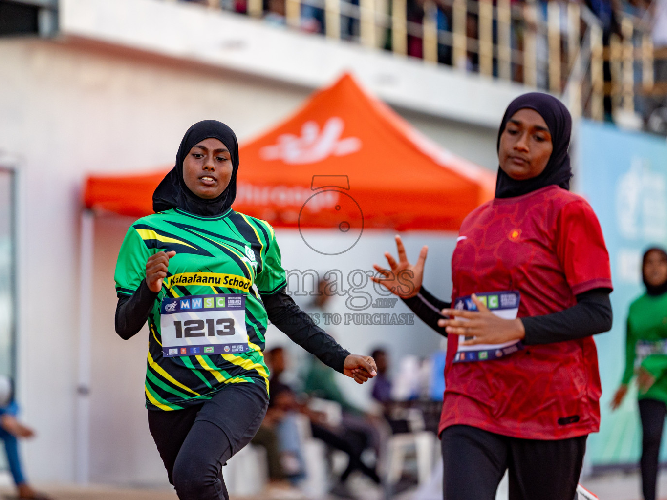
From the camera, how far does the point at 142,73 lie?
21.9 metres

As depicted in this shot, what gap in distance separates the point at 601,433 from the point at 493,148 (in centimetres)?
1154

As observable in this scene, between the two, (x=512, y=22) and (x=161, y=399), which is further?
(x=512, y=22)

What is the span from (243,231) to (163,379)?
65cm

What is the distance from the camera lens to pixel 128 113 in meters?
21.6

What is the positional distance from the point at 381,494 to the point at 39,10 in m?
6.71

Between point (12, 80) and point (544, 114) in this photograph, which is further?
point (12, 80)

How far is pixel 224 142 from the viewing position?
7.81 metres

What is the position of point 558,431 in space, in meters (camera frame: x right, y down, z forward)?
(0.78, 0.63, 7.66)

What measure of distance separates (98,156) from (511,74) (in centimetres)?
1364

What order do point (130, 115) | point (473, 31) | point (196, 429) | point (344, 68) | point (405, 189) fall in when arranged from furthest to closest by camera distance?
point (473, 31) → point (344, 68) → point (130, 115) → point (405, 189) → point (196, 429)

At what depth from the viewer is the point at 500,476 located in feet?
25.3

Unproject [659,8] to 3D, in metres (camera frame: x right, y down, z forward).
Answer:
(4.55, -3.37, 30.88)

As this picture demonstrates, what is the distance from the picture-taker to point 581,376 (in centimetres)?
779

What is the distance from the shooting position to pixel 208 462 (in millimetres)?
7200

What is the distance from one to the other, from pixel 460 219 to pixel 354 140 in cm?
124

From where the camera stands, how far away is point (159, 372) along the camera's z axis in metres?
7.60

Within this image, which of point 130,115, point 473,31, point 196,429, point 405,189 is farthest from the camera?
point 473,31

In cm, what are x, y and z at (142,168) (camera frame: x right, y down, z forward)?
(-188, -80, 2188)

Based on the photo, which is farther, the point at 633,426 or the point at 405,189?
the point at 633,426

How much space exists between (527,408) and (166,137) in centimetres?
1499

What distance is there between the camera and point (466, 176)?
53.6ft

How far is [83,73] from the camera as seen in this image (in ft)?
67.6
